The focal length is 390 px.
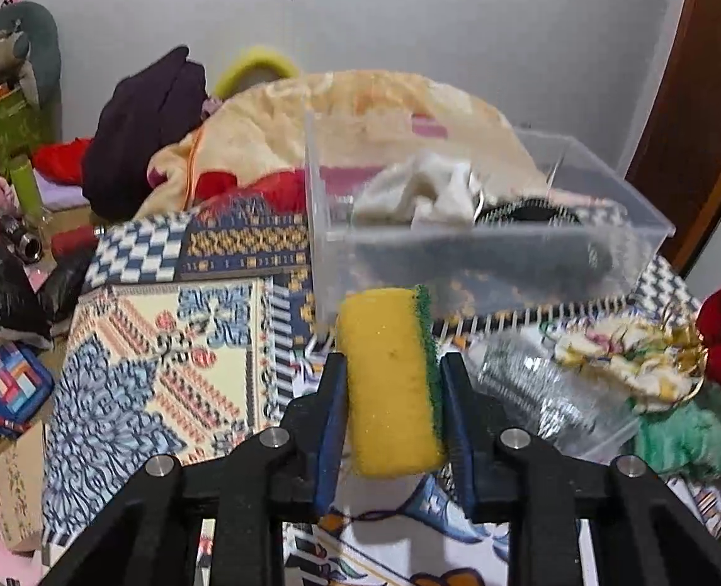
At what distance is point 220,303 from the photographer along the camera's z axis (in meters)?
0.24

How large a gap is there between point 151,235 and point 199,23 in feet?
4.45

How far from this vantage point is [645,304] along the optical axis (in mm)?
264

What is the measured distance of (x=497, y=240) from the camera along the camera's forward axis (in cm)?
19.3

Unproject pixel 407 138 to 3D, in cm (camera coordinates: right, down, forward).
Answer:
(3.8, -13.0, 30.7)

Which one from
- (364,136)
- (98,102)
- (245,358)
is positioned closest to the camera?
(245,358)

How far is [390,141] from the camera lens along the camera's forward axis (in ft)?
1.01

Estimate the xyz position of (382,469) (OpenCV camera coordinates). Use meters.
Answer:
(0.005, 0.051, 0.104)

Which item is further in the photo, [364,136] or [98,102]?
[98,102]

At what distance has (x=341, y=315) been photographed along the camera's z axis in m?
0.12

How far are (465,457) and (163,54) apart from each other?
1.66 m

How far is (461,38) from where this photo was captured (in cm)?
134.8

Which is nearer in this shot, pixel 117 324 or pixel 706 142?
pixel 117 324

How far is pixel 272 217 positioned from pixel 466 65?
1.56 meters

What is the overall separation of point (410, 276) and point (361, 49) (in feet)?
4.88

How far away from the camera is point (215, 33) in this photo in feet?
3.82

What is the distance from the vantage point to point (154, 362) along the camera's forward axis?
0.671ft

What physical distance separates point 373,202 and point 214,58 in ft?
4.65

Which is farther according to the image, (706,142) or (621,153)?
(621,153)

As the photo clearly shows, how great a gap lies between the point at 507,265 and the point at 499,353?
5.5 cm

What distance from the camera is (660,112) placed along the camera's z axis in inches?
61.11

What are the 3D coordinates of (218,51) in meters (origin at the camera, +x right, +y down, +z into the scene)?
(-0.581, -0.922, 1.222)

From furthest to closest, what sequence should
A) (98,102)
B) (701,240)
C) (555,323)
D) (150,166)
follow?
(98,102), (701,240), (150,166), (555,323)
